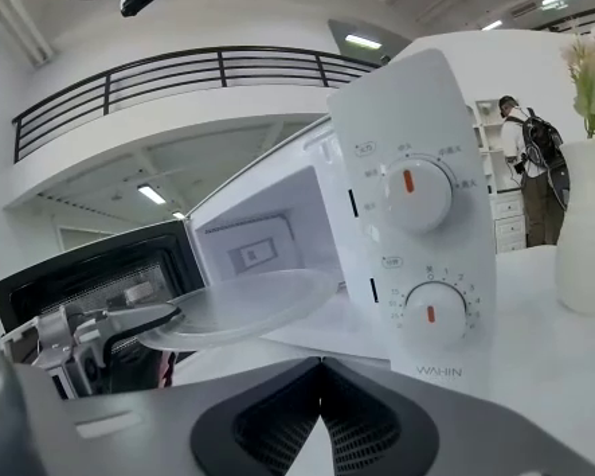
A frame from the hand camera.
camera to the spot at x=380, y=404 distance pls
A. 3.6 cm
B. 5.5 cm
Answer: B
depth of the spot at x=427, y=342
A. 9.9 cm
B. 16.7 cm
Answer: A
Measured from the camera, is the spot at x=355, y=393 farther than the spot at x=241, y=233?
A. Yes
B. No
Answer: B
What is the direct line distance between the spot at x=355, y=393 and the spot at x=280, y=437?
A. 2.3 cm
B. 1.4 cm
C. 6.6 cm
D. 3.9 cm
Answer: D
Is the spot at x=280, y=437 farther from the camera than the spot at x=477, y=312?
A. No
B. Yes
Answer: A
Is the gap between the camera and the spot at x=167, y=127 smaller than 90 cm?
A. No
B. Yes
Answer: A
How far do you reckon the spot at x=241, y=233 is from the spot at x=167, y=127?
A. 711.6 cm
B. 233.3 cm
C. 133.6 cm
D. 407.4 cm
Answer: B
